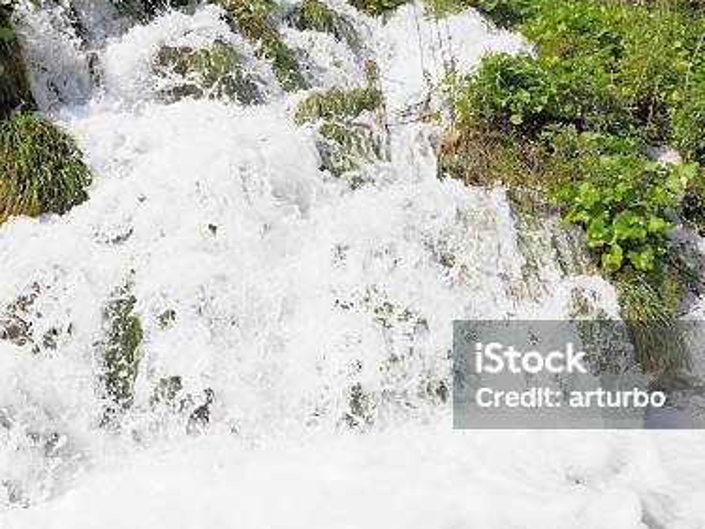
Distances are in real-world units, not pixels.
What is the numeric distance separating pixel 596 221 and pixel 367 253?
5.56 feet

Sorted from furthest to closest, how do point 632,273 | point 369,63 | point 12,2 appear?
point 369,63
point 12,2
point 632,273

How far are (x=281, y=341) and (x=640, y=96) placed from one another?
177 inches

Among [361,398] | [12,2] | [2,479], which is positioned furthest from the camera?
[12,2]

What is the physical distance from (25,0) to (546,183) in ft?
15.8

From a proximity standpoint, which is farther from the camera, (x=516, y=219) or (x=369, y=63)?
(x=369, y=63)

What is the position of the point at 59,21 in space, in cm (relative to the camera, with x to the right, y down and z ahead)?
(-272, -225, 676)

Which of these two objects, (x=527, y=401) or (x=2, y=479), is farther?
(x=527, y=401)

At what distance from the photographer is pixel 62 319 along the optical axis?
446 centimetres

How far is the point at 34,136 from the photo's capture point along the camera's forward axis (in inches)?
216

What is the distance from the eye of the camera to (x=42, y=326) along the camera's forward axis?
4413mm

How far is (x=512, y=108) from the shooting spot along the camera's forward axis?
633cm

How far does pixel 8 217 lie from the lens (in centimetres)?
516

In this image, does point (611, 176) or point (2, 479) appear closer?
point (2, 479)

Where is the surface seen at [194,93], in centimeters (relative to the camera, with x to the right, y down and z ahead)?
(-147, -159, 679)

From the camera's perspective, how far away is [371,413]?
4426 mm

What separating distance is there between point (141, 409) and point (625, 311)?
3.24 m

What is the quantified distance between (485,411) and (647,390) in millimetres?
1181

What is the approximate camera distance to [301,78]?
7939 mm

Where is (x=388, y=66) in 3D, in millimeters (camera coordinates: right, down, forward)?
(437, -2419, 8945)

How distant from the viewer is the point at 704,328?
208 inches

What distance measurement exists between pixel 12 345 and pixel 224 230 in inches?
58.7

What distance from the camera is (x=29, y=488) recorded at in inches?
146
